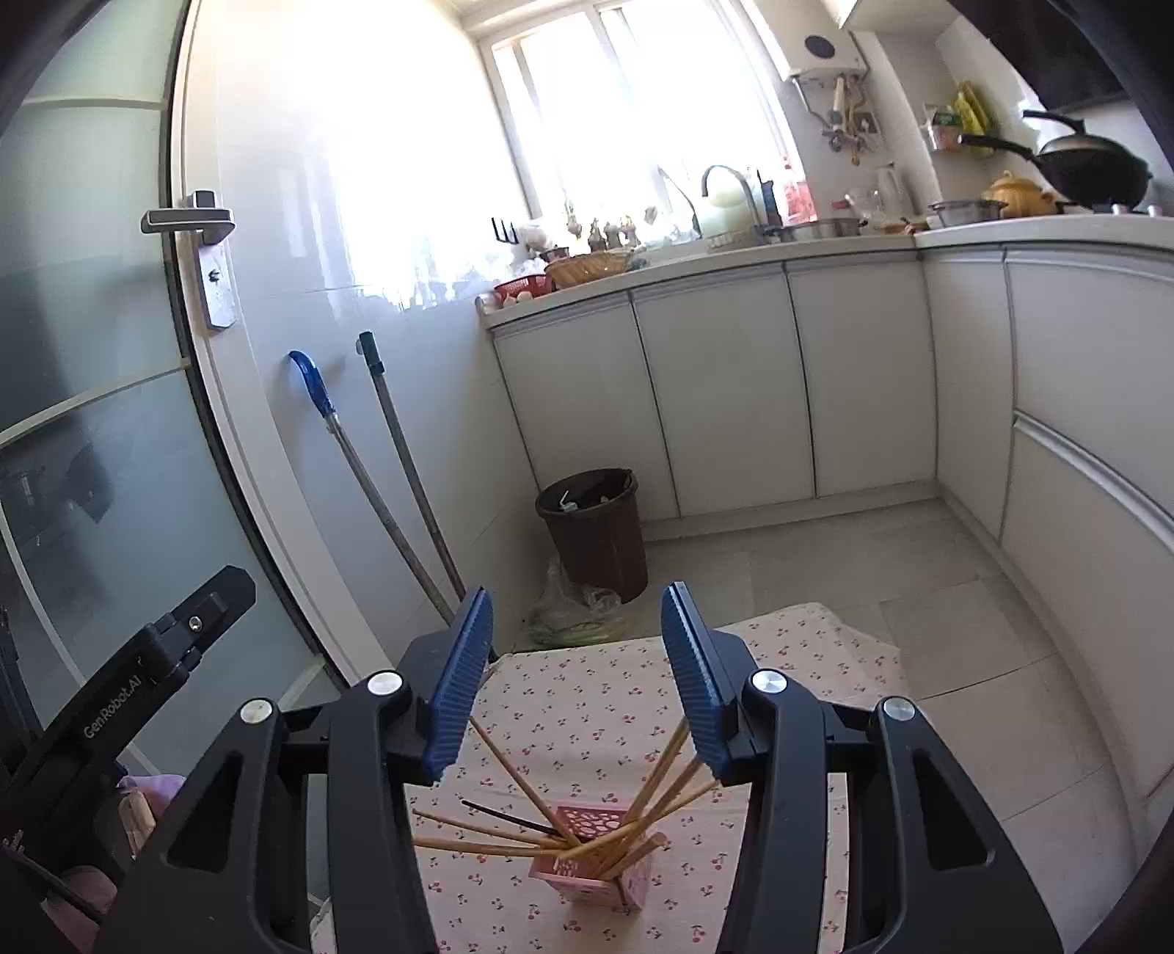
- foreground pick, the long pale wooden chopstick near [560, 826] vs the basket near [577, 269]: the long pale wooden chopstick
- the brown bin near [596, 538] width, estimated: 21 centimetres
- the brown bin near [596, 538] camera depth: 105 centimetres
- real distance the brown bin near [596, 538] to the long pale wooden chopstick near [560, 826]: 78 centimetres
